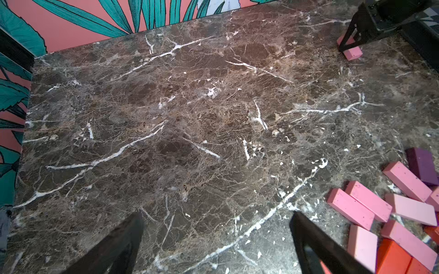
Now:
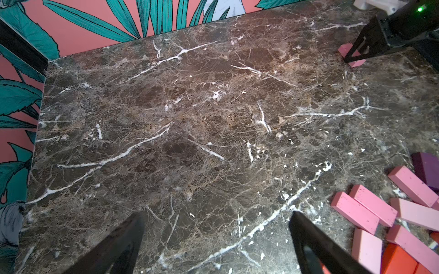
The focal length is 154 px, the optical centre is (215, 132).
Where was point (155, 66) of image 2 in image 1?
[148, 62]
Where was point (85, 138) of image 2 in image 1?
[75, 137]
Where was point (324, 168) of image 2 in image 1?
[321, 165]
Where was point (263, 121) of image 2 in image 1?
[259, 118]
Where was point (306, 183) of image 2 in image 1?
[302, 180]
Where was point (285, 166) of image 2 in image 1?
[281, 163]
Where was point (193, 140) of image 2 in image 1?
[188, 138]
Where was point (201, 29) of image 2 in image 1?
[195, 24]
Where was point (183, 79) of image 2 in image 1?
[178, 75]
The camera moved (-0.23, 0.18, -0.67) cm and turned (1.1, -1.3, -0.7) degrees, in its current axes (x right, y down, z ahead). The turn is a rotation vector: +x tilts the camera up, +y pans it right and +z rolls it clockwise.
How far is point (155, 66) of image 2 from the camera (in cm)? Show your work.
Same point in image 1: (148, 62)
Lens distortion: small
Without the rotation = (148, 62) rotated by (-1.1, 1.3, 0.7) degrees = (153, 65)
Disparity in x = 153 - 155 = -2 px, too small to triangulate
Depth ≈ 39.8 cm
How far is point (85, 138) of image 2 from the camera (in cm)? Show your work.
Same point in image 1: (75, 137)
Lens distortion: small
Without the rotation = (75, 137) rotated by (-1.1, 1.3, 0.7) degrees = (81, 138)
Disparity in x = 81 - 85 = -4 px, too small to triangulate
Depth ≈ 32.5 cm
